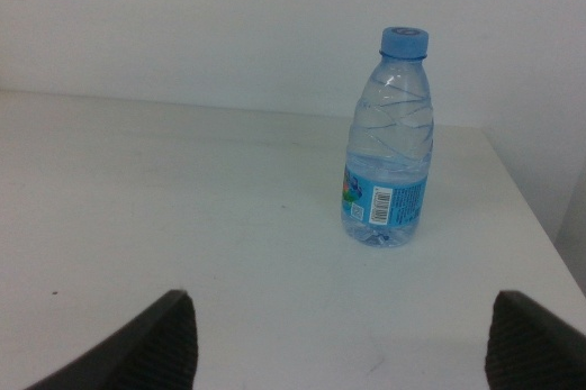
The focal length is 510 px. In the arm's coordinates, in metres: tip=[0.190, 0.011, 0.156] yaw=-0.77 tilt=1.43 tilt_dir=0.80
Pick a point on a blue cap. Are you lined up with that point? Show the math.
Blue cap: at (405, 41)
Going straight down, the gripper lands: below the image
Error right in the image ≈ 0.049 m
Error up in the image ≈ 0.266 m
Image right, in the arm's axes = (cos(yaw), sin(yaw)) = (cos(-0.77), sin(-0.77)) = (0.718, -0.696)
Image up, in the arm's axes = (-sin(yaw), cos(yaw)) = (0.696, 0.718)
Move = error right × image right + error up × image up = 0.049 × (0.718, -0.696) + 0.266 × (0.696, 0.718) = (0.220, 0.157) m
Target = tip + move = (0.190, 0.011) + (0.220, 0.157) = (0.410, 0.168) m
Length of the move = √(0.220² + 0.157²) = 0.270 m
Lined up (within 0.02 m)? 0.270 ≥ 0.02, so no
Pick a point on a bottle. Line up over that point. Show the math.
Bottle: at (393, 124)
Going straight down, the gripper lands: below the image
Error right in the image ≈ 0.048 m
Error up in the image ≈ 0.255 m
Image right, in the arm's axes = (cos(yaw), sin(yaw)) = (cos(-0.77), sin(-0.77)) = (0.718, -0.696)
Image up, in the arm's axes = (-sin(yaw), cos(yaw)) = (0.696, 0.718)
Move = error right × image right + error up × image up = 0.048 × (0.718, -0.696) + 0.255 × (0.696, 0.718) = (0.212, 0.150) m
Target = tip + move = (0.190, 0.011) + (0.212, 0.150) = (0.402, 0.161) m
Length of the move = √(0.212² + 0.150²) = 0.260 m
Lined up before the move (within 0.02 m)? 0.260 ≥ 0.02, so no
